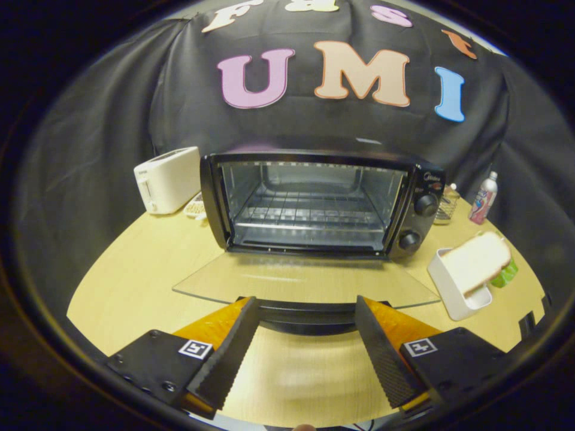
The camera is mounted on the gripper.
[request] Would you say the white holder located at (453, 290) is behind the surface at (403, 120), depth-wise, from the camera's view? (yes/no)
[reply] No
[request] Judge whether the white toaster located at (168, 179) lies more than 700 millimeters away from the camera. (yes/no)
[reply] No
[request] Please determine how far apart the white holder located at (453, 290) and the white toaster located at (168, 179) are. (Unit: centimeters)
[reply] About 62.4 centimeters
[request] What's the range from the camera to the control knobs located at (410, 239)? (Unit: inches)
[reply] About 9.7 inches
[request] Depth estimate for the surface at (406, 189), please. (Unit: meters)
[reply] About 0.220 meters
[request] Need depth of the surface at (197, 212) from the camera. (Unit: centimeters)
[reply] About 40.1 centimeters
